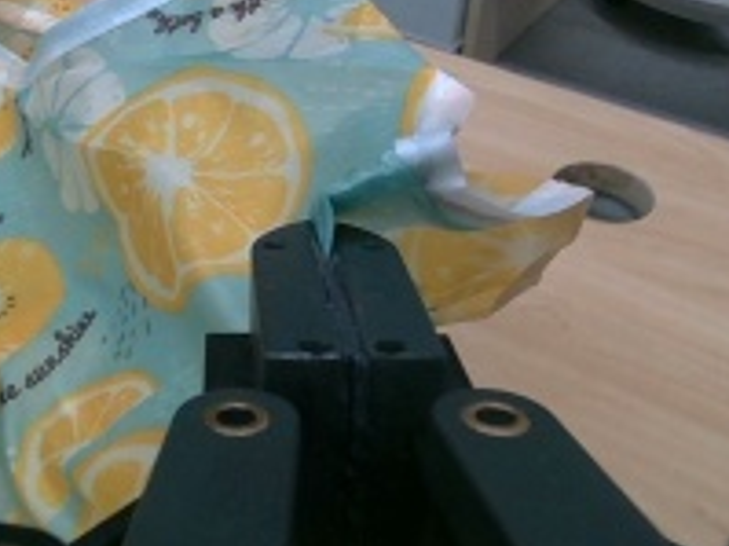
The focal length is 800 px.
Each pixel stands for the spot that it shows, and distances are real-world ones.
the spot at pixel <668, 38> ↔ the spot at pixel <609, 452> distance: 1.679m
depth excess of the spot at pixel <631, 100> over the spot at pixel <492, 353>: 1.262m
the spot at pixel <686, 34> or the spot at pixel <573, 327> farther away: the spot at pixel <686, 34>
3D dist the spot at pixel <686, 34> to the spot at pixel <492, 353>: 1.693m
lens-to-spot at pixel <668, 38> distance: 1.786m
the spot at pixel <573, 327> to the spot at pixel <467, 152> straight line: 0.131m
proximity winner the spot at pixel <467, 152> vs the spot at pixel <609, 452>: the spot at pixel <609, 452>
